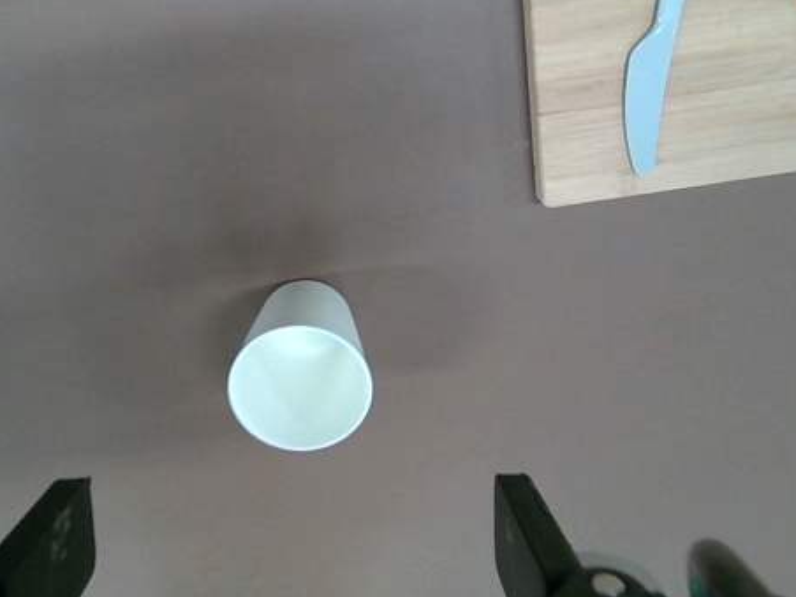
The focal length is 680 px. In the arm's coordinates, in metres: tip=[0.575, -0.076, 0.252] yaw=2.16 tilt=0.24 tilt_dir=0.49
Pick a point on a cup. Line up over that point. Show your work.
Cup: at (302, 386)
Spot straight below the gripper: (325, 190)
Offset right in the image ~ -0.015 m
Offset up in the image ~ -0.109 m
Image right, in the arm's axes = (cos(yaw), sin(yaw)) = (cos(2.16), sin(2.16)) = (-0.556, 0.831)
Image up, in the arm's axes = (-sin(yaw), cos(yaw)) = (-0.831, -0.556)
Move = offset right * image right + offset up * image up = -0.015 * (-0.556, 0.831) + (-0.109) * (-0.831, -0.556) = (0.099, 0.048) m
New position = tip + move = (0.575, -0.076) + (0.099, 0.048) = (0.674, -0.028) m
Length of the move = sqrt(0.099**2 + 0.048**2) = 0.110 m
Lined up already (within 0.02 m)? 0.110 >= 0.02, so no
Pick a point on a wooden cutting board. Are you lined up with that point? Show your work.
Wooden cutting board: at (763, 103)
Spot straight below the gripper: (325, 190)
Offset right in the image ~ 0.245 m
Offset up in the image ~ 0.052 m
Image right, in the arm's axes = (cos(yaw), sin(yaw)) = (cos(2.16), sin(2.16)) = (-0.556, 0.831)
Image up, in the arm's axes = (-sin(yaw), cos(yaw)) = (-0.831, -0.556)
Move = offset right * image right + offset up * image up = 0.245 * (-0.556, 0.831) + 0.052 * (-0.831, -0.556) = (-0.179, 0.175) m
New position = tip + move = (0.575, -0.076) + (-0.179, 0.175) = (0.396, 0.099) m
Length of the move = sqrt((-0.179)**2 + 0.175**2) = 0.250 m
Lined up (within 0.02 m)? 0.250 >= 0.02, so no
